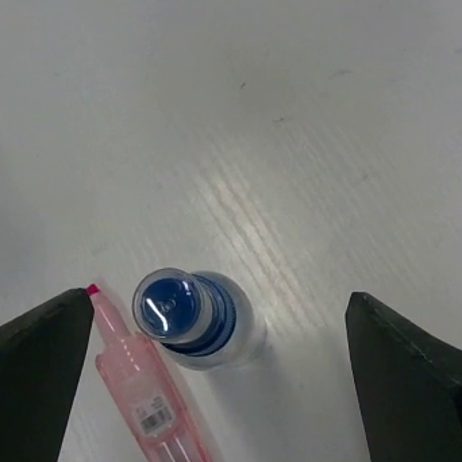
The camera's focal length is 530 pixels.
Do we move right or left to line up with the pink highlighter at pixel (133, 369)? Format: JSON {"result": "left"}
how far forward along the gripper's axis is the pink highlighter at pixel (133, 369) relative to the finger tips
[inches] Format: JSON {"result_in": 1.0}
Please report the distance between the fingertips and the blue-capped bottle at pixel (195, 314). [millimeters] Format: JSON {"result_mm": 26}
